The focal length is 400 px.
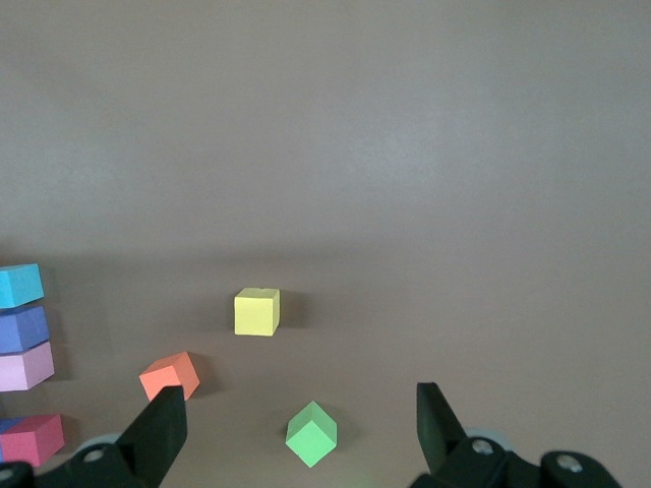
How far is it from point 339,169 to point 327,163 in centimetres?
2.2

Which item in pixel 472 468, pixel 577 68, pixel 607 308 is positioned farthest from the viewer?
pixel 607 308

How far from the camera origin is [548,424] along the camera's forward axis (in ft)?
2.19

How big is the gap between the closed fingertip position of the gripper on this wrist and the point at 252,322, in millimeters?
449

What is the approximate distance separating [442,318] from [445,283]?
60 mm

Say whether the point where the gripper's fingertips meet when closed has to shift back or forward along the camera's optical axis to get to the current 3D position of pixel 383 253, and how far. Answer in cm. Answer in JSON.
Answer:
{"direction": "forward", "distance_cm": 47.3}

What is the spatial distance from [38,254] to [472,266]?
72.7 centimetres

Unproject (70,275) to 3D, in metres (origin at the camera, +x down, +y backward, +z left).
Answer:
(0.050, -0.665, 0.439)

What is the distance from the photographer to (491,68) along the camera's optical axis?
1.944 ft

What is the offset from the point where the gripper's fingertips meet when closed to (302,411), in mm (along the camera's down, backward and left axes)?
(226, -513, 33)

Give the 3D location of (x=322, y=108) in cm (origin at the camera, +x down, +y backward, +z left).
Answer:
(-21.4, -61.1, 0.8)

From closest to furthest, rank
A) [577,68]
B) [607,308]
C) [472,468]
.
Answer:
[472,468], [577,68], [607,308]

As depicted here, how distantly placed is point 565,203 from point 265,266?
1.597 feet

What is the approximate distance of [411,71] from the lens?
598 mm

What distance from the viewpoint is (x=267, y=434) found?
0.69 meters

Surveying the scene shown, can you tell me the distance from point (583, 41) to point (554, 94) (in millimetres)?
83

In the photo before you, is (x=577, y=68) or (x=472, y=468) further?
(x=577, y=68)

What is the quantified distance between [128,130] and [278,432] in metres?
0.57

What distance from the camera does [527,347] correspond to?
64.9 centimetres

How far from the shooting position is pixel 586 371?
2.135ft

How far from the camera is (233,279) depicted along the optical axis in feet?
2.15

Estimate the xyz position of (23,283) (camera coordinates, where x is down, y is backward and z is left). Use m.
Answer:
(0.061, -0.632, 0.493)

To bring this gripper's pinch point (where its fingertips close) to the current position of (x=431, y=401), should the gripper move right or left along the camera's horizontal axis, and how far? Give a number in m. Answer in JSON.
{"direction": "right", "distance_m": 0.045}

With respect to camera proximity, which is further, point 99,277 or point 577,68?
point 99,277

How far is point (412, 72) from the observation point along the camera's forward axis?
0.60 metres

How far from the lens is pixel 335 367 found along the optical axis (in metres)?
0.67

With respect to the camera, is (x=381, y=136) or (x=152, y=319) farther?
(x=152, y=319)
